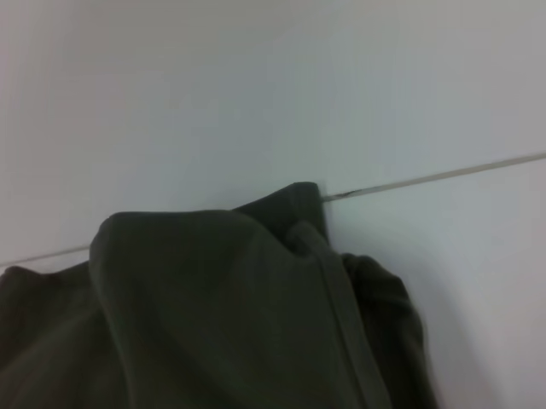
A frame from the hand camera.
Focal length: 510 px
depth reading for the spot at [532, 88] (cm): 30.9
range to the spot at [68, 316] (cm): 33.8
the spot at [50, 75]/the spot at [450, 17] farther from lens: spot at [50, 75]
viewer distance to the spot at [119, 90] (cm): 49.6
